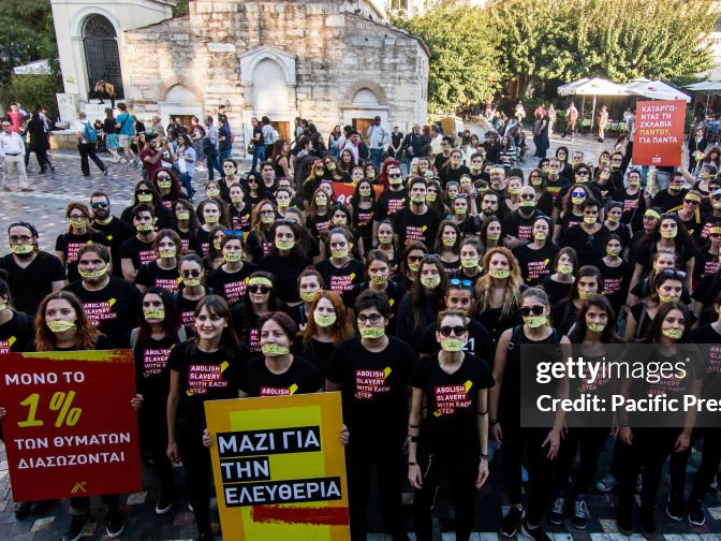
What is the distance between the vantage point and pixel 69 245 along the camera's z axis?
6870 mm

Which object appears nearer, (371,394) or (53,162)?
(371,394)

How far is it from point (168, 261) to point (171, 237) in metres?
0.26

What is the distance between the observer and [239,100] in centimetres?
2427

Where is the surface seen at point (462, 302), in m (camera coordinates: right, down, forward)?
(0.84, 0.25, 4.49)

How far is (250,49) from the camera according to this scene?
77.2 feet

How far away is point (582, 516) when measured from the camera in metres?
4.54

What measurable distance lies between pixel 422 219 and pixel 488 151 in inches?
362

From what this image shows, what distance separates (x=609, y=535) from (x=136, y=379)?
396cm

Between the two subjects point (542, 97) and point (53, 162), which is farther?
point (542, 97)

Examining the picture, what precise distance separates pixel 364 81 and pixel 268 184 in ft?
46.8

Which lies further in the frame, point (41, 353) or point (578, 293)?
point (578, 293)

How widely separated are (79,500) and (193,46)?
889 inches

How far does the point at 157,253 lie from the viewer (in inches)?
241

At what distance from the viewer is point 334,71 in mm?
23414

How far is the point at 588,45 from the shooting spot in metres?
31.3

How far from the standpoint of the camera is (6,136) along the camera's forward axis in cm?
1581

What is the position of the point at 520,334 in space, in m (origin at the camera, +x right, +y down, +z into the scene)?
(1.25, 0.49, 4.27)

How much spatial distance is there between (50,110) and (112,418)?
88.0 feet

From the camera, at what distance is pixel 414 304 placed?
5353 mm

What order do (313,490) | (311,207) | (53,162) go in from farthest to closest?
1. (53,162)
2. (311,207)
3. (313,490)

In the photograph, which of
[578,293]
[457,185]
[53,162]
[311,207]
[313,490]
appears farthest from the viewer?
[53,162]

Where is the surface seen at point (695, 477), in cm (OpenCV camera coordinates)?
(292, 180, 468)
